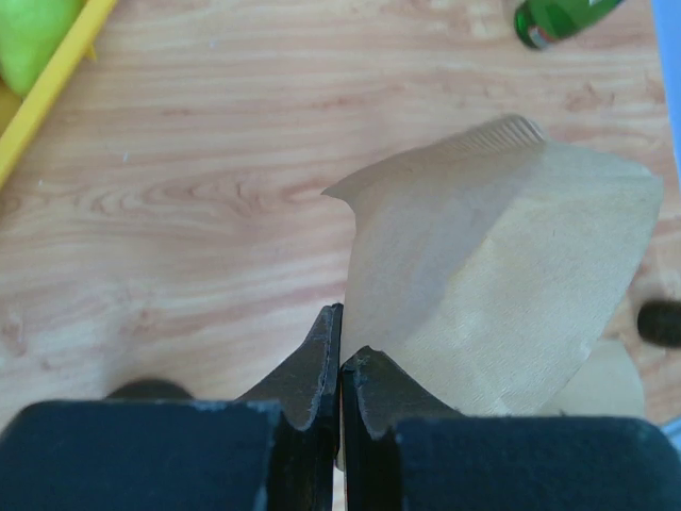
Operator: How far into the scene is pixel (258,117), counting from the camera?
Robot: Looking through the camera, pixel (258,117) is about 41.7 centimeters away.
Operator: distance from camera to pixel (37,265)?
Robot: The range from the camera to pixel (37,265) is 35.1 centimeters.
Operator: please estimate depth for pixel (25,176)
Robot: Pixel (25,176) lies at roughly 35.1 centimeters from the camera.
Operator: Could you estimate how far pixel (149,80) is from the camera?
Robot: The camera depth at pixel (149,80) is 38.5 centimeters.
Operator: Depth to pixel (485,330), please.
Robot: Relative to the camera, pixel (485,330) sits at a depth of 12.2 centimeters.
